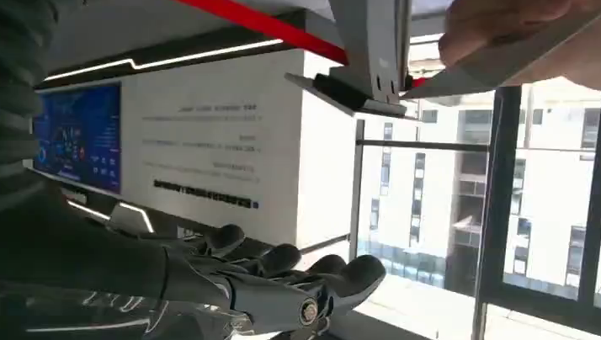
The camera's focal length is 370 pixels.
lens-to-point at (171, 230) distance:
13.6 ft
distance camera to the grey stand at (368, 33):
3.8 ft
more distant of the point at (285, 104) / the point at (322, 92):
the point at (285, 104)
